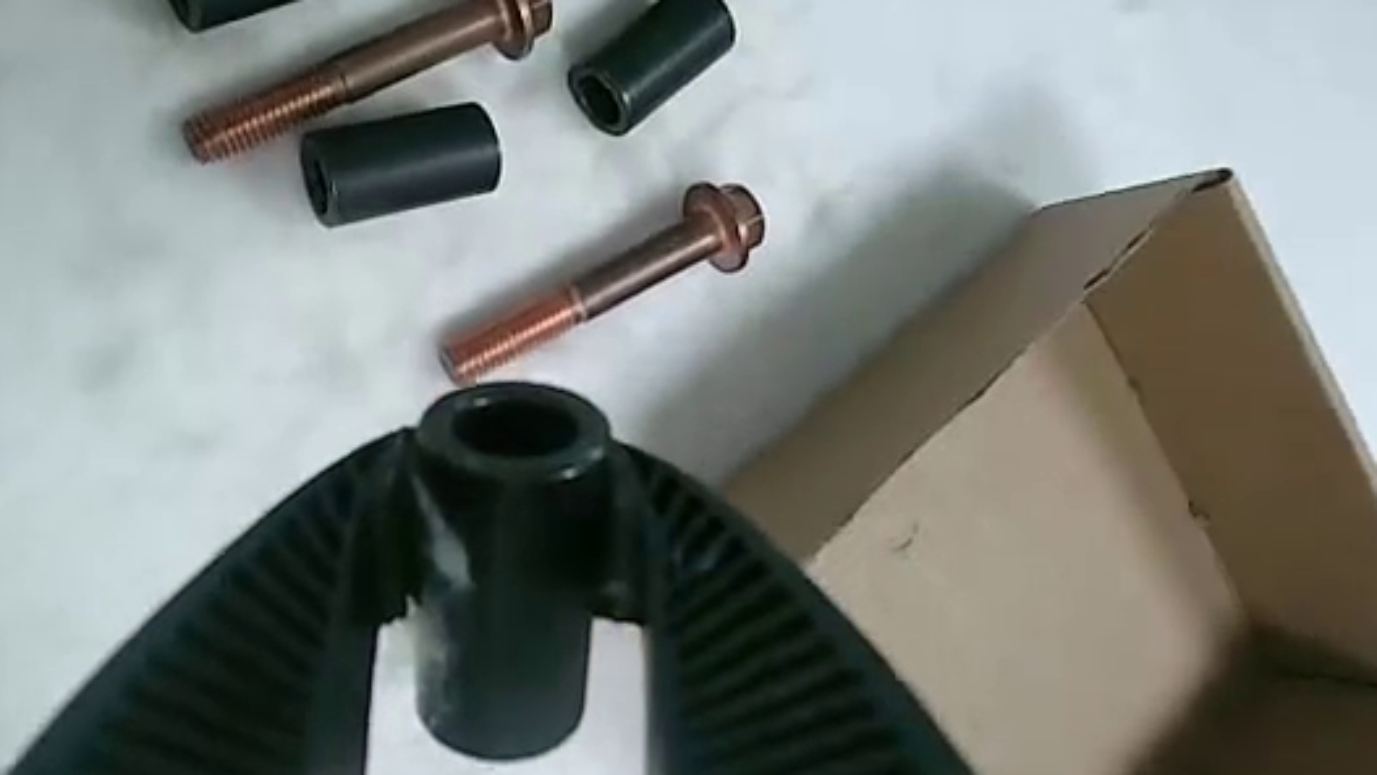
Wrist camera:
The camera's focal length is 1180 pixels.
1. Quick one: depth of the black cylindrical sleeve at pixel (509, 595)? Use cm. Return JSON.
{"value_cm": 12.0}
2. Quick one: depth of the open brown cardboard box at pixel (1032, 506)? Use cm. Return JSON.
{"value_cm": 29.5}
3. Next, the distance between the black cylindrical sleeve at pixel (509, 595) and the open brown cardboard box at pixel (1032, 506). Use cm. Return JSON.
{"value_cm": 21.2}
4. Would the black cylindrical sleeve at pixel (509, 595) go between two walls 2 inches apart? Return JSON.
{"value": true}
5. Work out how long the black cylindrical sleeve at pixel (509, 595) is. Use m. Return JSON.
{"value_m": 0.041}
